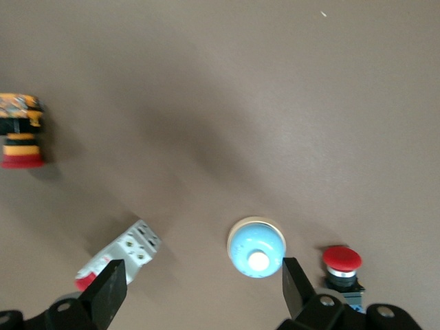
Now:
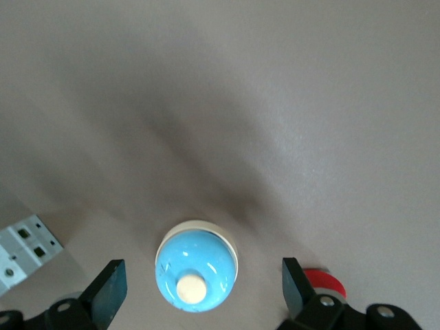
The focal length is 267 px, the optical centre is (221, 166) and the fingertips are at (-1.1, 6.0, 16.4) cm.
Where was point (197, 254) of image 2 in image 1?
[258, 239]
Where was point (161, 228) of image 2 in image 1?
[228, 223]
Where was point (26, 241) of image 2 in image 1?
[144, 236]
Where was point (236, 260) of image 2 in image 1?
[283, 241]
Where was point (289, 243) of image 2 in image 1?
[318, 228]
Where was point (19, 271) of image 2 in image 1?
[146, 255]
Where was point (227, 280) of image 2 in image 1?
[280, 254]
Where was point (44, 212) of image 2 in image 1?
[146, 217]
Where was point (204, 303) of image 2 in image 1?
[267, 270]
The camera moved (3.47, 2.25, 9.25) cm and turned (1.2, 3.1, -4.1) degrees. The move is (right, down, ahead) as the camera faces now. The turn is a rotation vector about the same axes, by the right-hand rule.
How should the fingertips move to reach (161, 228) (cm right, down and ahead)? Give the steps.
Match in image 1: (228, 223)
Lens distortion: small
Without the rotation = (228, 223) rotated by (-1.2, -3.1, 4.1) degrees = (209, 229)
Shift in x = 209 - 161 = 48 px
Pixels from centre = 209 - 221 = -12 px
Depth = (focal length · move right - pixels from centre · move ahead) / shift = (267 · 3.47 - (-12) · 9.25) / 48 = (926.49 - (-111)) / 48 = 1037.49 / 48 = 21.6 cm
Right of the camera = (x - centre x) · depth / focal length = (161 - 221) · 21.6 / 267 = -4.9 cm
Down from the camera = (y - centre y) · depth / focal length = (228 - 166) · 21.6 / 267 = 5.0 cm
Offset = (right, down, depth) - fingertips = (-4.9, 5.0, 21.6) - (-1.1, 6.0, 16.4) = (-3.8, -1.0, 5.2) cm
Is that point where the fingertips would close? no
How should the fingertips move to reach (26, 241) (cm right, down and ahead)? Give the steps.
Match in image 1: (144, 236)
Lens distortion: small
Without the rotation = (144, 236) rotated by (-1.2, -3.1, 4.1) degrees = (122, 237)
Shift in x = 122 - 26 = 96 px
Pixels from centre = 122 - 221 = -99 px
Depth = (focal length · move right - pixels from centre · move ahead) / shift = (267 · 3.47 - (-99) · 9.25) / 96 = (926.49 - (-915.75)) / 96 = 1842.24 / 96 = 19.2 cm
Right of the camera ≈ -14.2 cm
Down from the camera ≈ 5.5 cm
Offset = (right, down, depth) - fingertips = (-14.2, 5.5, 19.2) - (-1.1, 6.0, 16.4) = (-13.1, -0.5, 2.8) cm
Is that point where the fingertips would close? no
